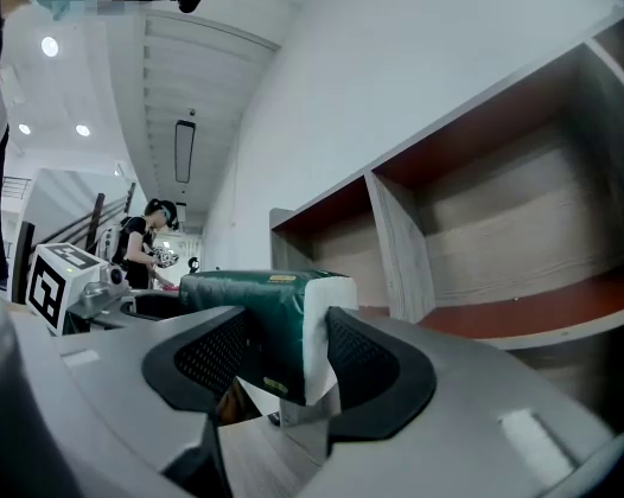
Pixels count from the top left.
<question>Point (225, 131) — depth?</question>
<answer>1702 millimetres from the camera.</answer>
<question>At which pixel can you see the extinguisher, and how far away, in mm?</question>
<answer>I can't spot any extinguisher.</answer>
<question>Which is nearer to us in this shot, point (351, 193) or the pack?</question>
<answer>The pack is in front.</answer>
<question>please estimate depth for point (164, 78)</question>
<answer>That's 839 millimetres.</answer>
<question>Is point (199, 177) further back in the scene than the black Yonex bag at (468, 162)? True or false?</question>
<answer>I can't see the black Yonex bag here.</answer>
